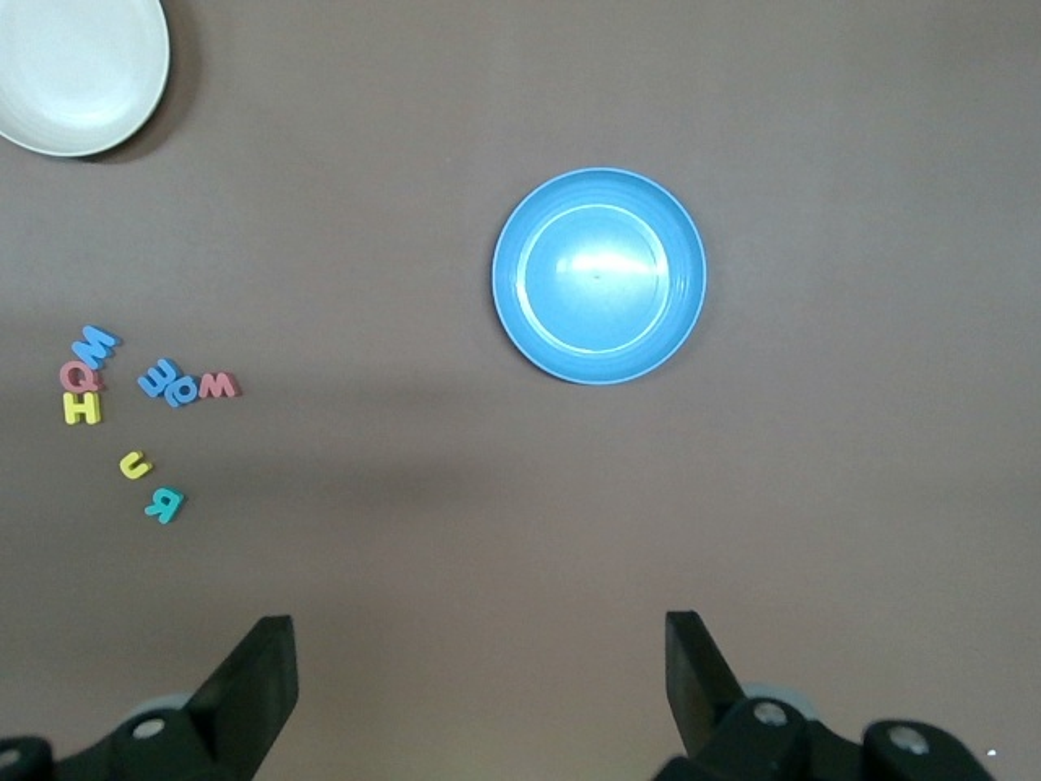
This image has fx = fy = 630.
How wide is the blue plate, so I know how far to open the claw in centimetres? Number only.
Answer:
19.5
